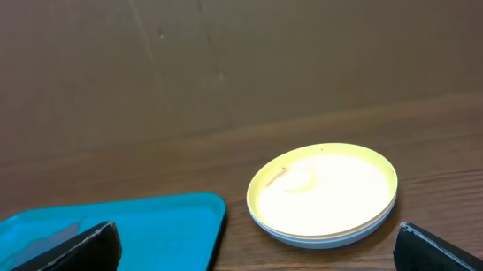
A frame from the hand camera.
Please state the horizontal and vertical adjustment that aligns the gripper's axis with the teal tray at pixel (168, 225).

left: 0.121 metres, then down: 0.208 metres

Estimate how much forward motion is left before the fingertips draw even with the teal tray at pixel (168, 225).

0.231 metres

